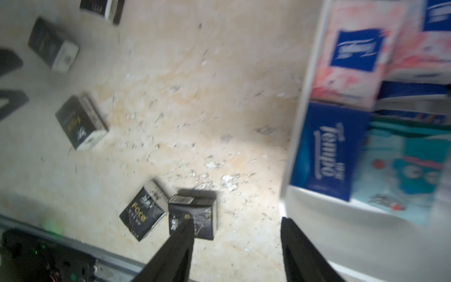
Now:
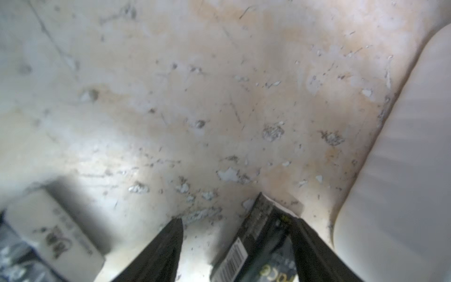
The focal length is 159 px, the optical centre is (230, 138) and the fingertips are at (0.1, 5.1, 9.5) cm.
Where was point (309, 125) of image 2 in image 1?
[246, 128]
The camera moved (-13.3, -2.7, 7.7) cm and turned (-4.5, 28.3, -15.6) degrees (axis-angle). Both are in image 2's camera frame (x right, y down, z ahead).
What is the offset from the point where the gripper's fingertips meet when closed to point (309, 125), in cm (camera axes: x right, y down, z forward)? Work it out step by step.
In image 1: (246, 128)
Lens distortion: small
Corrected for the turn = (246, 128) rotated by (4.5, -28.3, 15.6) degrees = (169, 108)
Disparity in x = 169 - 309 = -140 px
Pixels from centre = 169 - 230 = -61 px
Depth = (focal length × move right - pixels from centre × move ahead) / disparity = (159 × (-13.3) - (-61) × 7.7) / (-140) = (-2114.7 - (-469.7)) / (-140) = -1645 / (-140) = 11.8 cm
Right of the camera = (x - centre x) × depth / focal length = (309 - 230) × 11.8 / 159 = 5.9 cm
Down from the camera = (y - centre y) × depth / focal length = (125 - 138) × 11.8 / 159 = -1.0 cm
Offset = (right, down, depth) - fingertips = (5.9, -1.0, 11.8) - (0.1, 5.1, 9.5) = (5.8, -6.1, 2.3) cm
Would closing now pinch that exact spot? no
